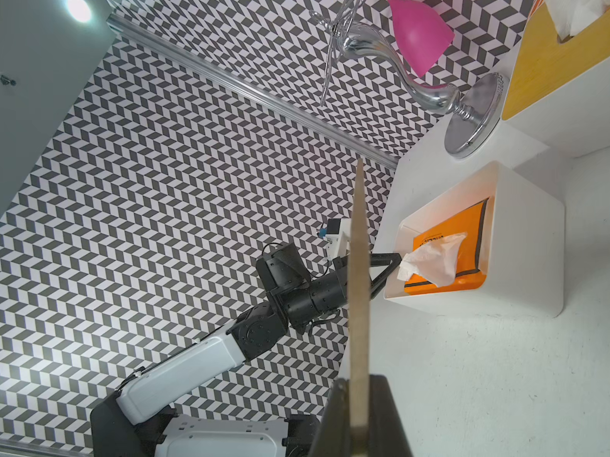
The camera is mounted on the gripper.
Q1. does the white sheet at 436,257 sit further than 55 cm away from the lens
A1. nope

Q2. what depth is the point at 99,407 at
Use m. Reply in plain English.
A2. The camera sees the point at 99,407 at a depth of 0.417 m.

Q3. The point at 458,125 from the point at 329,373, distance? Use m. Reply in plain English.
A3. As the crow flies, the point at 458,125 to the point at 329,373 is 0.684 m.

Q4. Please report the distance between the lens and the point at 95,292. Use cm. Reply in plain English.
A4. The point at 95,292 has a depth from the camera of 70.2 cm.

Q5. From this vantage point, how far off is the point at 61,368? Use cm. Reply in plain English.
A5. In camera coordinates, the point at 61,368 has a depth of 66.9 cm.

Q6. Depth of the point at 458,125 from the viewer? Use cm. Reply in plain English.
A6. Relative to the camera, the point at 458,125 sits at a depth of 46.7 cm.

